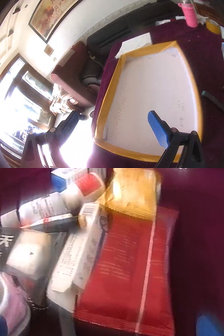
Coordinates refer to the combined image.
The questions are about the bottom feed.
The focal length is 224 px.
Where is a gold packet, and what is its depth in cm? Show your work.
Location: (133, 189)
Edge pixels: (109, 185), (158, 196)
Apparent size = sqrt((158 - 109)^2 + (196 - 185)^2) = 50 px
Real size: about 5.5 cm
Distance from the camera = focal length * real size / apparent size = 224 * 5.5 / 50 = 24.6 cm
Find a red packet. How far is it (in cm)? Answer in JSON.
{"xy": [130, 269], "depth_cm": 19.4}
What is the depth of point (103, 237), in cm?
22.7
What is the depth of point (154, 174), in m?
0.249
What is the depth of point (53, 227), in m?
0.217
